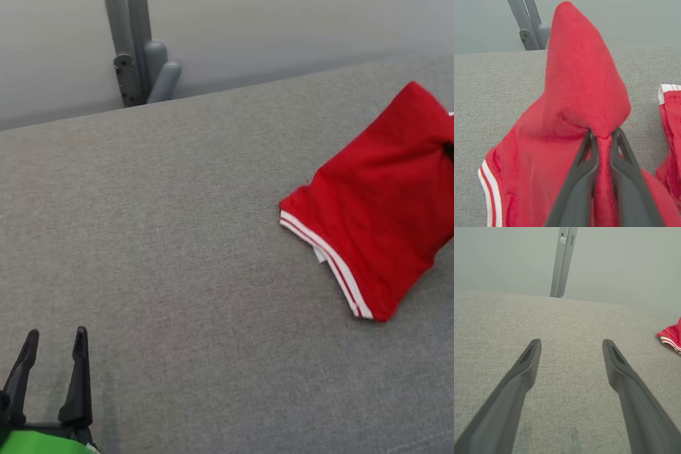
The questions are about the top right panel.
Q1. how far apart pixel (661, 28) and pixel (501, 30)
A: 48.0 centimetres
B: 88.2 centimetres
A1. A

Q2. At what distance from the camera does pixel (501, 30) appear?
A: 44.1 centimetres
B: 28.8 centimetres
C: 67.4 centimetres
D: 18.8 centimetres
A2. C

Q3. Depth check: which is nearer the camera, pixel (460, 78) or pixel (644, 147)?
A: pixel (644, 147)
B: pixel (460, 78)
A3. A

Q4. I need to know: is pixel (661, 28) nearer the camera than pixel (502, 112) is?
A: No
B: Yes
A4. A

